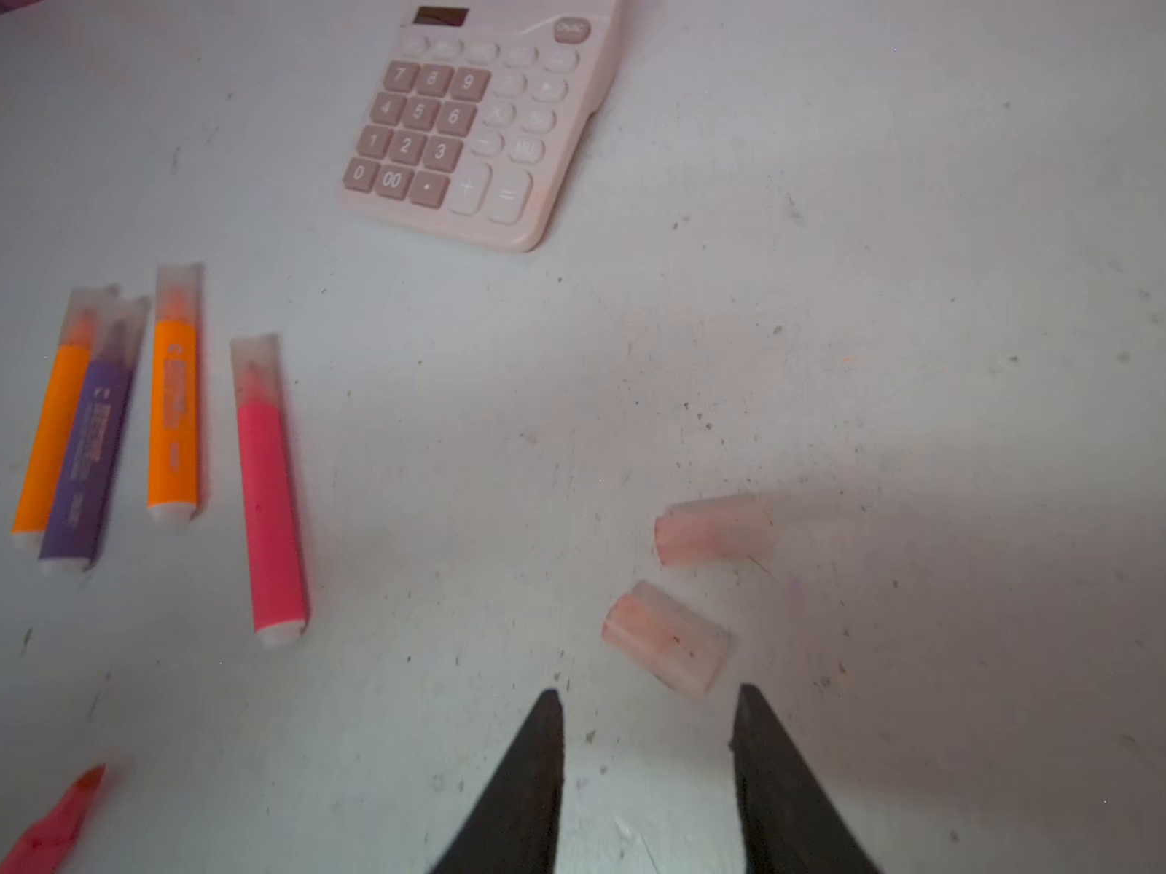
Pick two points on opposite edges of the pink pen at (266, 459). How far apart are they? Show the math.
Physical span ≈ 13.5 cm
Edge pixels: (256, 337), (282, 644)
Span in pixels = √((282 - 256)² + (644 - 337)²) = 308 px
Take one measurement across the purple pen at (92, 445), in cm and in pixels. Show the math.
Physical span ≈ 13.7 cm
Edge pixels: (64, 570), (125, 302)
Span in pixels = √((125 - 64)² + (570 - 302)²) = 275 px
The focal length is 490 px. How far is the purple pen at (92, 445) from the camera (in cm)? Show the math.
Distance from the camera = focal length · physical span / span in pixels = 490 · 13.7 / 275 = 24.4 cm
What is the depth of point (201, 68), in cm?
33.0
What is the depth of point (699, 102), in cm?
22.2
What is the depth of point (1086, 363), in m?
0.155
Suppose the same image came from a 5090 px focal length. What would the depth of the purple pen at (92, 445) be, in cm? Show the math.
Distance from the camera = focal length · physical span / span in pixels = 5090 · 13.7 / 275 = 253.6 cm
